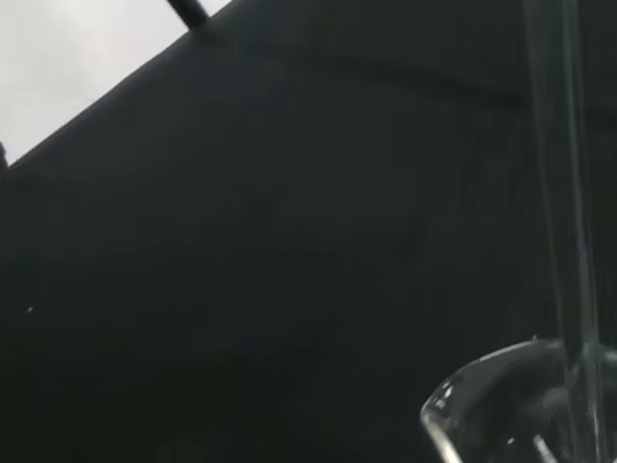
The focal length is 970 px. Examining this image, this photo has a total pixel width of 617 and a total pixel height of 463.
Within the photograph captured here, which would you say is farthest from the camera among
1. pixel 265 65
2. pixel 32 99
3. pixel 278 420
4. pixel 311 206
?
pixel 32 99

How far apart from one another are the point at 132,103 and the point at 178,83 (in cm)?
3.3

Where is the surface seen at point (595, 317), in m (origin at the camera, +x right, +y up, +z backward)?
(0.120, -0.036, -0.405)

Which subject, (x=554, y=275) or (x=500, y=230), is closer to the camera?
(x=554, y=275)

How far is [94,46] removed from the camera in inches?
84.68

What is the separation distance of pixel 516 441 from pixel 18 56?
2.048 meters

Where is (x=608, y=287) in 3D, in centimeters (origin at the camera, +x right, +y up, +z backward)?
(13.2, -2.5, -42.6)

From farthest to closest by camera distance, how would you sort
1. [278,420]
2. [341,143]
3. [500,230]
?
[341,143], [500,230], [278,420]

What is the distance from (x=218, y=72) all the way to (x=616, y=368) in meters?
0.393

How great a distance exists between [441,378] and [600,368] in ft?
0.419

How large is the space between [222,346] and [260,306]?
27mm

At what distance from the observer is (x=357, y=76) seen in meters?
0.586

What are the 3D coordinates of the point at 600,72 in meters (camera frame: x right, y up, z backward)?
(0.170, 0.093, -0.556)

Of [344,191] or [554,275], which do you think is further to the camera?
[344,191]

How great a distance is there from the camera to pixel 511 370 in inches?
11.22

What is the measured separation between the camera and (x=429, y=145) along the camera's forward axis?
0.524m

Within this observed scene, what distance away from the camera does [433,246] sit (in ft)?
1.516

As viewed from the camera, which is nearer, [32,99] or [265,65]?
[265,65]

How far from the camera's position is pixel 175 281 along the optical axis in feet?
1.539

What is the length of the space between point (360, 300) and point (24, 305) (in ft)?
0.530

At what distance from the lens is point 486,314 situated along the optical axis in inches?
16.70

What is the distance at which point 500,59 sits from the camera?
0.580 m

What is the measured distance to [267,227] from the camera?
48.9 cm
